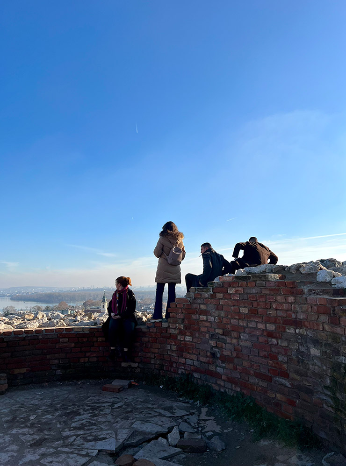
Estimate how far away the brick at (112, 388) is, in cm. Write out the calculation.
Edge pixels: (102, 387), (123, 389)
True size ≈ 32.7 cm
Size in the image = sqrt((123 - 102)^2 + (389 - 387)^2) = 21 px
Focal length ≈ 320 px
Depth = focal length * true size / size in the image = 320 * 32.7 / 21 = 498.3 cm
